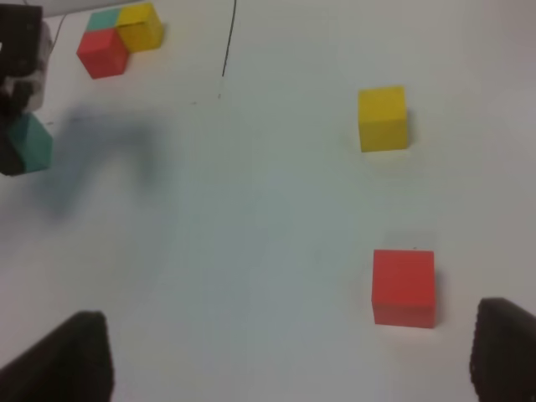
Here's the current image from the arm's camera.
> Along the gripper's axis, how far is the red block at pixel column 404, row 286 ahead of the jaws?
Close to 0.167 m.
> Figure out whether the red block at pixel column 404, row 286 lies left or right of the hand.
Right, I think.
